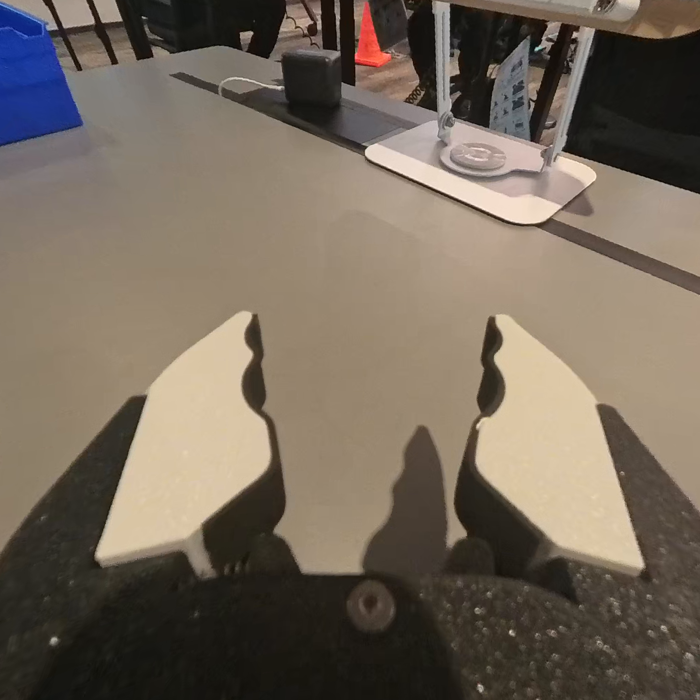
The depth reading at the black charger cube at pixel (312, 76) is 20.5 inches.
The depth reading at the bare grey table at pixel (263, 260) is 12.6 inches.
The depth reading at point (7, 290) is 11.9 inches.
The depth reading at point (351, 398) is 9.1 inches.
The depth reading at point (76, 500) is 2.7 inches.
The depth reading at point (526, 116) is 55.5 inches.
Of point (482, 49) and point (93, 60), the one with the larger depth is point (93, 60).
